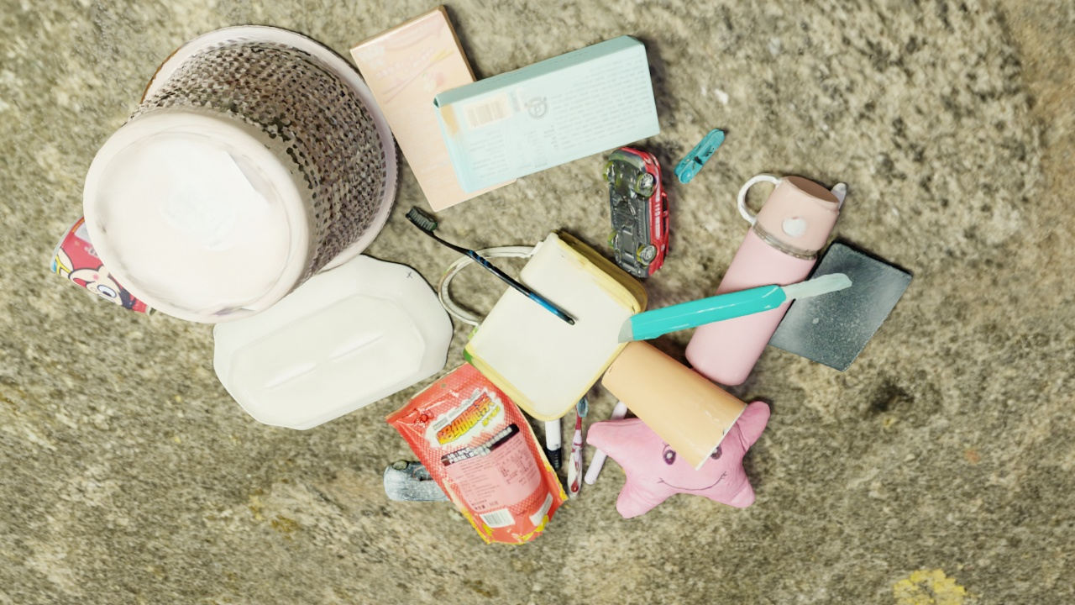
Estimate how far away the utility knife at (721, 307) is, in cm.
67.9
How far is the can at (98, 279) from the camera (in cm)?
72.6
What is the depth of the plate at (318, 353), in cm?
79.1
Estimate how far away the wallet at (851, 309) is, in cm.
74.2
